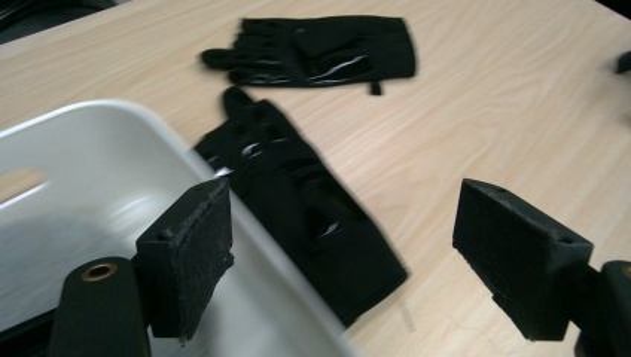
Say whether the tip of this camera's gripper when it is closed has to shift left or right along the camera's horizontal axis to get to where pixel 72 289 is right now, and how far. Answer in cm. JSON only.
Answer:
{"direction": "left", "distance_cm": 5.3}

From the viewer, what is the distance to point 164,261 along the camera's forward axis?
63 millimetres

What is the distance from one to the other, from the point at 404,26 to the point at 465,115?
0.117 m

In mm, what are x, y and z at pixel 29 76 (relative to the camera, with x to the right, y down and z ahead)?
(-259, -92, 290)

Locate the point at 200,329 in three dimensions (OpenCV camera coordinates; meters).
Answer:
(-0.075, 0.097, 0.207)

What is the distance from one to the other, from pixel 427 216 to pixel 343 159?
8.4 centimetres

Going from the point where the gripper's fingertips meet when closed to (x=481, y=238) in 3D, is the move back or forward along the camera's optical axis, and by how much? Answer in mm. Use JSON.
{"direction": "back", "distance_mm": 28}

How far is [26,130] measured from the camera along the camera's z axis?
160 mm

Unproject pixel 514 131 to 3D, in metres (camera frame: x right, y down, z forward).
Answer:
(0.196, -0.046, 0.316)

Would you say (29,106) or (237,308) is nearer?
(237,308)

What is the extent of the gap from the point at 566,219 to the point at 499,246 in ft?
0.845

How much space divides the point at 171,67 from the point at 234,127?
10.7 cm

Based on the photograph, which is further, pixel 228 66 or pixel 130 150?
pixel 228 66

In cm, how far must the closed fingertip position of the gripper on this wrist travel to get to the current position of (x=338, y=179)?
15.8

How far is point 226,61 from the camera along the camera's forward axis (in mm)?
304

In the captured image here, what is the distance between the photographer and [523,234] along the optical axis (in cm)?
7.2

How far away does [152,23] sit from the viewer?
33.9 cm

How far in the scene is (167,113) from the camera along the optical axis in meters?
0.286

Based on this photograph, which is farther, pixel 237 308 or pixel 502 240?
pixel 237 308

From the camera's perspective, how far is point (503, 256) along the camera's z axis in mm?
78

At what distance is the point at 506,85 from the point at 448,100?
79mm

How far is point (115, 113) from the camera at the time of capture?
17.3 cm

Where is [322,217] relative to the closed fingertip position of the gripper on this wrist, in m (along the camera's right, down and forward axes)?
(-0.005, 0.020, 0.115)

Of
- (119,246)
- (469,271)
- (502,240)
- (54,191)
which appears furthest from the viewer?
(469,271)

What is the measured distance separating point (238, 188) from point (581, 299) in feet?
0.682

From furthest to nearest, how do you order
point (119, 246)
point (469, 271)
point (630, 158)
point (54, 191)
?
point (630, 158), point (469, 271), point (119, 246), point (54, 191)

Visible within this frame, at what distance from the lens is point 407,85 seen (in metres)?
0.332
